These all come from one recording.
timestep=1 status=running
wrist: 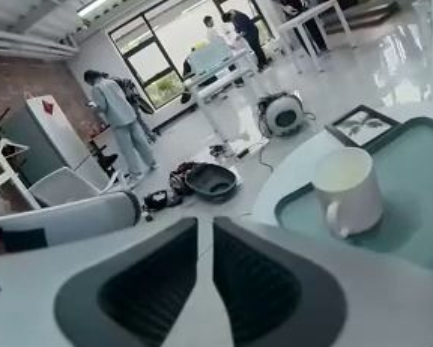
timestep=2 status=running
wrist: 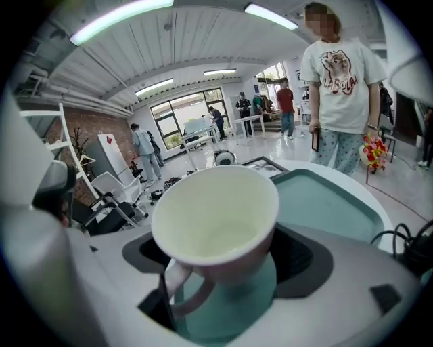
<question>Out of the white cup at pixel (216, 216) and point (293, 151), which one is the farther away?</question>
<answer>point (293, 151)</answer>
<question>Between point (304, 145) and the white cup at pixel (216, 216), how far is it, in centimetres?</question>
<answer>262</answer>
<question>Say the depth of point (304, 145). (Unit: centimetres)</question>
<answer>182</answer>
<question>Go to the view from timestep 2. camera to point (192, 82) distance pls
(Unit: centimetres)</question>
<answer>337</answer>
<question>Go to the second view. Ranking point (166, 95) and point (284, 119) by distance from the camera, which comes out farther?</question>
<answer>point (166, 95)</answer>
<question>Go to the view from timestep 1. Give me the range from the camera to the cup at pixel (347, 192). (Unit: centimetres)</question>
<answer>26</answer>
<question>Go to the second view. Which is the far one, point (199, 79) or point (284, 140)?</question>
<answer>point (199, 79)</answer>
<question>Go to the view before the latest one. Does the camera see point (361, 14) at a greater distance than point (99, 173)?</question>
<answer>yes</answer>
